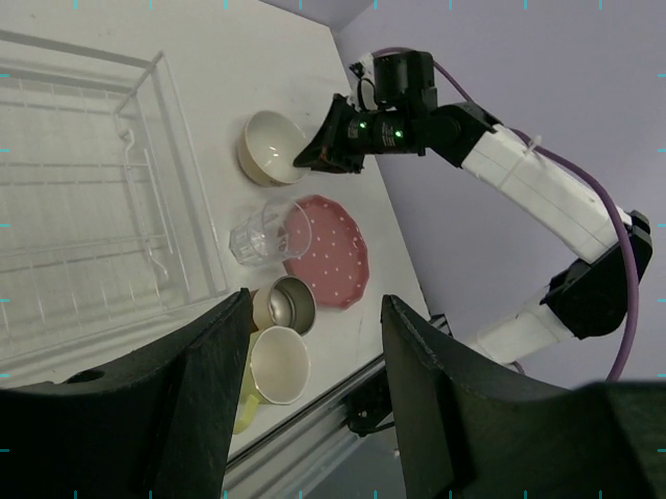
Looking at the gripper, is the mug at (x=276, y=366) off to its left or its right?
left
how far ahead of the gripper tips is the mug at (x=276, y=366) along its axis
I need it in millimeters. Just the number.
116
